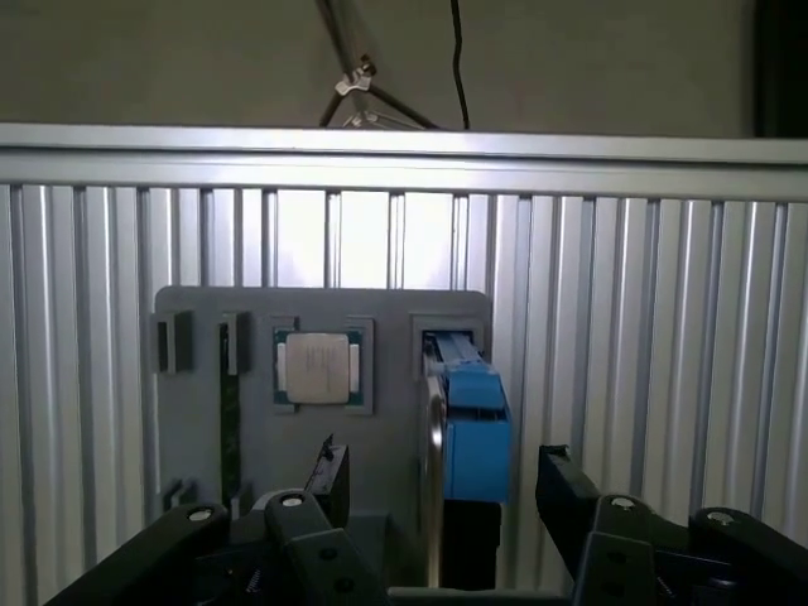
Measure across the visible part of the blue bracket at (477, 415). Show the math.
True size ≈ 2.1 cm
Endpoints: (447, 419), (509, 412)
Apparent size = sqrt((509 - 447)^2 + (419 - 412)^2) = 62 px
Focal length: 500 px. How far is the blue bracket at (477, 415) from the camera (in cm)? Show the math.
Distance = focal length * true size / apparent size = 500 * 2.1 / 62 = 16.9 cm
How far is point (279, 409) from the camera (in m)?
0.305
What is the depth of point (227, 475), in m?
0.298
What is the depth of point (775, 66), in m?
1.039
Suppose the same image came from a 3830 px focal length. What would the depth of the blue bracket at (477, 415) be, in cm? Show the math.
Distance = focal length * true size / apparent size = 3830 * 2.1 / 62 = 129.7 cm
